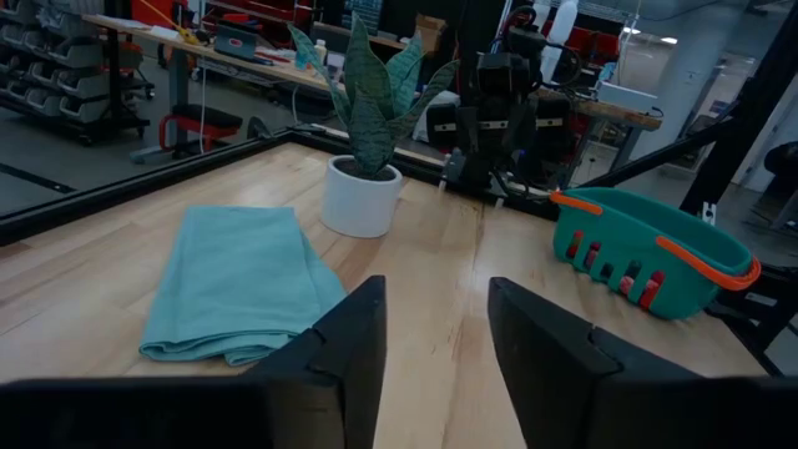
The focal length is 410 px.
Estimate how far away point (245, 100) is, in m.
3.97
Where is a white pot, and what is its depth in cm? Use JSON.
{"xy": [358, 206], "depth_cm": 47.9}
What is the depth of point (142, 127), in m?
3.14
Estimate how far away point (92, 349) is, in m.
0.27
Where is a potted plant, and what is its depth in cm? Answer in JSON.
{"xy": [378, 111], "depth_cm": 42.6}
